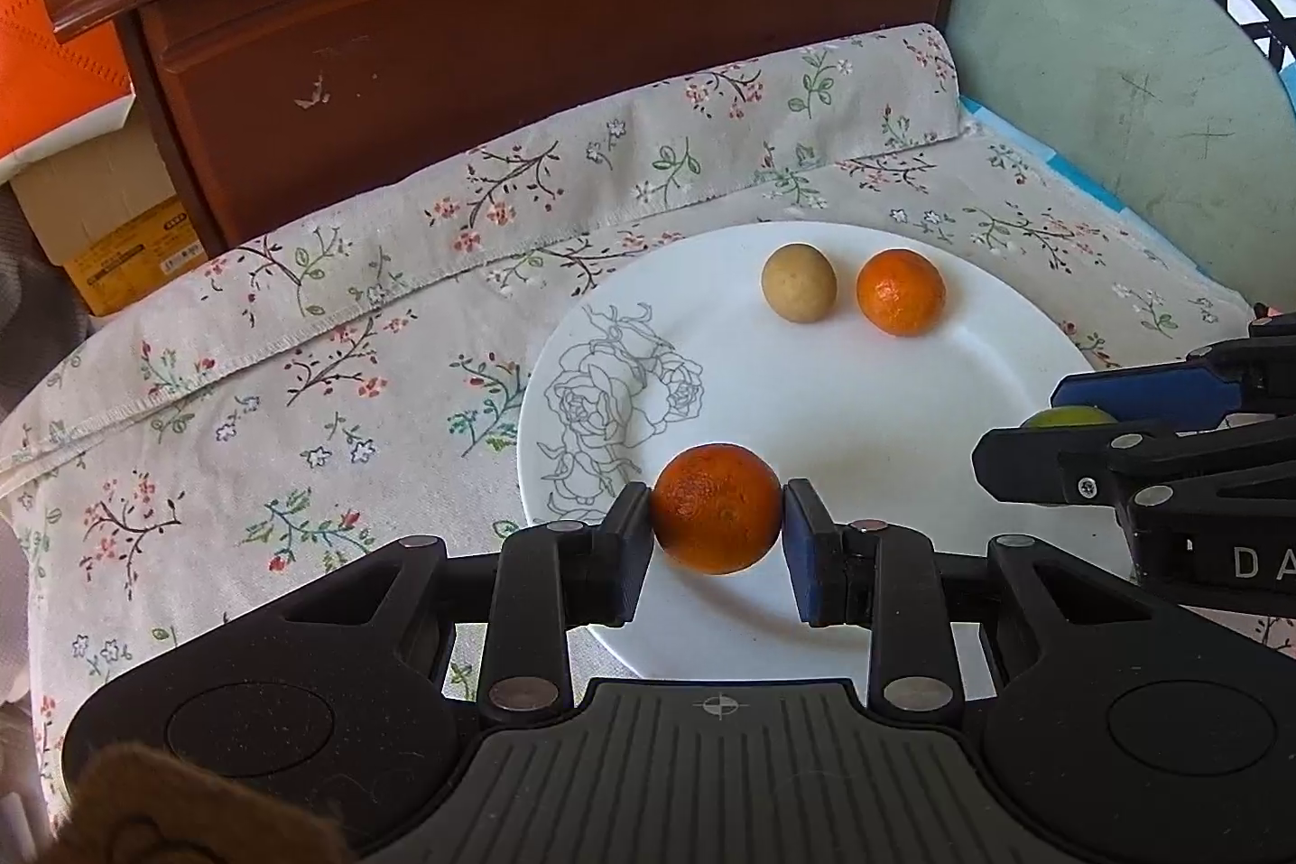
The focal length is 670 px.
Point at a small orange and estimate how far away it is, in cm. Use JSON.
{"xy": [714, 499], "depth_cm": 13.7}
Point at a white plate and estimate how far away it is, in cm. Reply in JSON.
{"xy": [674, 357], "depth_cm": 23.3}
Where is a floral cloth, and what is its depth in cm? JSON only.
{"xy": [308, 402], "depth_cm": 21.6}
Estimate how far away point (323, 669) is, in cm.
5.6
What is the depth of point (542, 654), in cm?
6.7
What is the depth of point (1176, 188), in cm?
31.4
